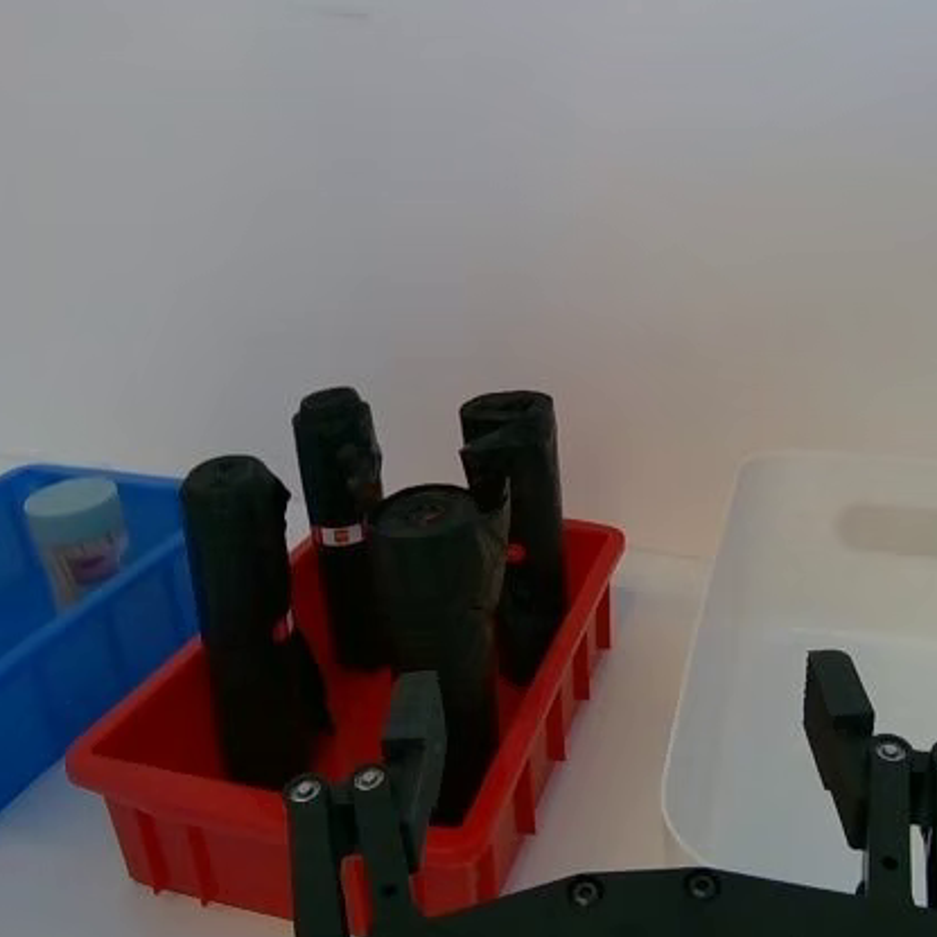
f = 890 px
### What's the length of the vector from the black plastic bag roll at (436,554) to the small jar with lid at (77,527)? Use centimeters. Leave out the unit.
30.9

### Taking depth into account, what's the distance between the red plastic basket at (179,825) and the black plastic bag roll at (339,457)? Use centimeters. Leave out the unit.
17.8

